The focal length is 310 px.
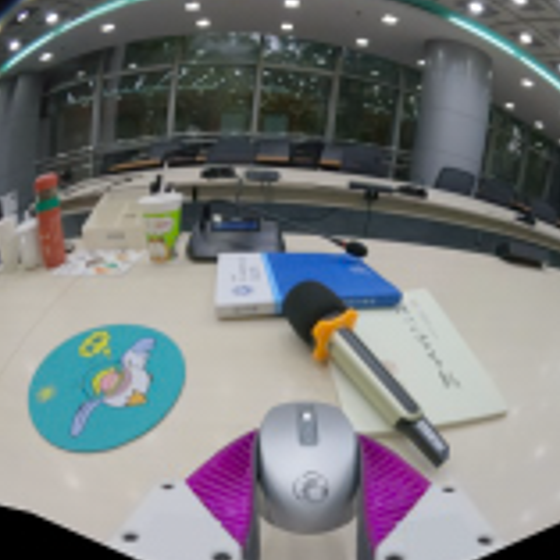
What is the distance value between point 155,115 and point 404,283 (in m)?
5.214

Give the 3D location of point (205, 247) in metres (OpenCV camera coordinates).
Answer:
(-0.156, -0.069, 0.636)

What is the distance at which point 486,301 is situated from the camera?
56.3 centimetres

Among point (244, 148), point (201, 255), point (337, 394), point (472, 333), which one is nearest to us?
point (337, 394)

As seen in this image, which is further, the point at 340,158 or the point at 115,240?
the point at 340,158

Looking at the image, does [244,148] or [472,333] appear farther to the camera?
[244,148]

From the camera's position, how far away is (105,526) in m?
0.158

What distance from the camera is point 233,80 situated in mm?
4335

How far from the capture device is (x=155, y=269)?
1.968 ft

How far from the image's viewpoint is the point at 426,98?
133.08 inches

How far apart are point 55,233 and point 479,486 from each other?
2.871 ft

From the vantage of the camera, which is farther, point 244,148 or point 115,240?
point 244,148

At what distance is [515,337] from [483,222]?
172.9 cm

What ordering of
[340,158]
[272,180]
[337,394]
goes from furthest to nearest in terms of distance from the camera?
1. [340,158]
2. [272,180]
3. [337,394]

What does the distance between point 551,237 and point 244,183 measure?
93.29 inches

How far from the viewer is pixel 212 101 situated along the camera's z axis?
14.567 ft

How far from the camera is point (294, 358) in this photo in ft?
1.237

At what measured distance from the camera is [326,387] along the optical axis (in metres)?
0.332

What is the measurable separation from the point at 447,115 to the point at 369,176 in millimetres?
1521

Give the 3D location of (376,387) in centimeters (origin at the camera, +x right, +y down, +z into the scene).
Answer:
(9.3, 10.2, 28.0)

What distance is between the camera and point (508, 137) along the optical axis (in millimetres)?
4924

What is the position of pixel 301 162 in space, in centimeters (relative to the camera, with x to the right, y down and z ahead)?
(18.8, -115.7, 290.0)

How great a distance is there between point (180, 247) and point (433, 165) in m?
3.790
